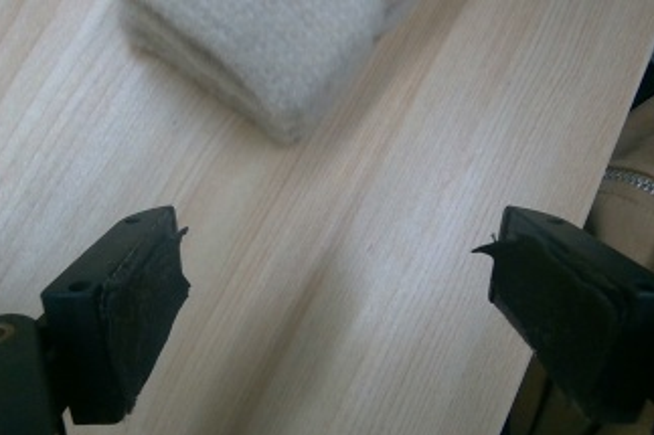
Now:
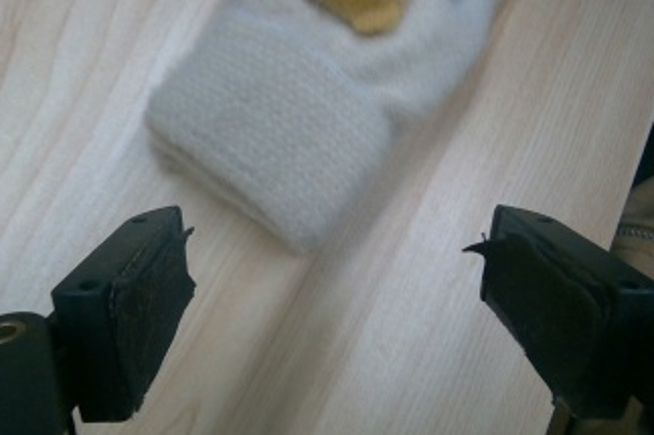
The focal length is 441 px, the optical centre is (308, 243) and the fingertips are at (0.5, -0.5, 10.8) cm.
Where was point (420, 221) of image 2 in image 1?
[413, 117]
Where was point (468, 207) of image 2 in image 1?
[465, 106]
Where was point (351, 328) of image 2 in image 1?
[337, 227]
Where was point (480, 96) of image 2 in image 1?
out of view
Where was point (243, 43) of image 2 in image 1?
out of view
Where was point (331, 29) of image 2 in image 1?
out of view
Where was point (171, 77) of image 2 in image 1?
out of view
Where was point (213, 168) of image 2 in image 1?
[185, 28]
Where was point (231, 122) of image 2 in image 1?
out of view
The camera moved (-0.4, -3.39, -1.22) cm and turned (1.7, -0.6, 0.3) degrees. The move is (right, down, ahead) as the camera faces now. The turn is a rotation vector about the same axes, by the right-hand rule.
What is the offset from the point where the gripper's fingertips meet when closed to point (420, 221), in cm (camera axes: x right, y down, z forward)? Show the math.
In image 1: (413, 117)
Lens distortion: small
Corrected for the turn = (413, 117) rotated by (-1.7, 0.6, -0.3) degrees = (416, 130)
Parallax in y = 130 − 221 = -91 px
Pixels from centre = 130 − 243 = -113 px
Depth = (focal length × move down − pixels from centre × move ahead) / parallax = (441 × (-3.39) − (-113) × (-1.22)) / (-91) = (-1494.99 − 137.86) / (-91) = -1632.85 / (-91) = 17.9 cm
Right of the camera = (x − centre x) × depth / focal length = (420 − 308) × 17.9 / 441 = 4.5 cm
Down from the camera = (y − centre y) × depth / focal length = (221 − 243) × 17.9 / 441 = -0.9 cm
Offset = (right, down, depth) − fingertips = (4.5, -0.9, 17.9) − (0.5, -0.5, 10.8) = (4.0, -0.4, 7.1) cm
Between the fingers? no
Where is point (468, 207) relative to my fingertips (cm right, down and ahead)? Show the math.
In image 1: (465, 106)
Lens distortion: small
Corrected for the turn = (465, 106) rotated by (-1.7, 0.6, -0.3) degrees = (468, 119)
Parallax in y = 119 − 207 = -88 px
Pixels from centre = 119 − 243 = -124 px
Depth = (focal length × move down − pixels from centre × move ahead) / parallax = (441 × (-3.39) − (-124) × (-1.22)) / (-88) = (-1494.99 − 151.28) / (-88) = -1646.27 / (-88) = 18.7 cm
Right of the camera = (x − centre x) × depth / focal length = (468 − 308) × 18.7 / 441 = 6.8 cm
Down from the camera = (y − centre y) × depth / focal length = (207 − 243) × 18.7 / 441 = -1.5 cm
Offset = (right, down, depth) − fingertips = (6.8, -1.5, 18.7) − (0.5, -0.5, 10.8) = (6.3, -1.0, 7.9) cm
Between the fingers? no
